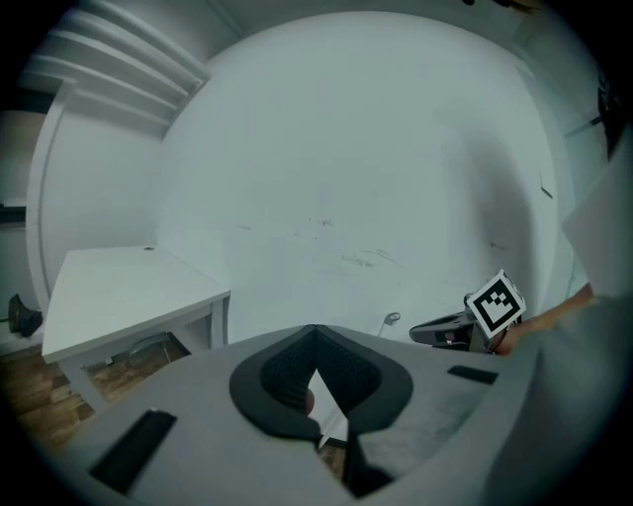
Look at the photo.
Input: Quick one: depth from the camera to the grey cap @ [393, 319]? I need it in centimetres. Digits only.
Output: 36
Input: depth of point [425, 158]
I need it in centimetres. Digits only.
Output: 31
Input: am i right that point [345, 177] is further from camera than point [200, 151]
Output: no
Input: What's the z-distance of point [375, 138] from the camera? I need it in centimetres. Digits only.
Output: 34
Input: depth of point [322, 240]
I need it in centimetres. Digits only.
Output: 41
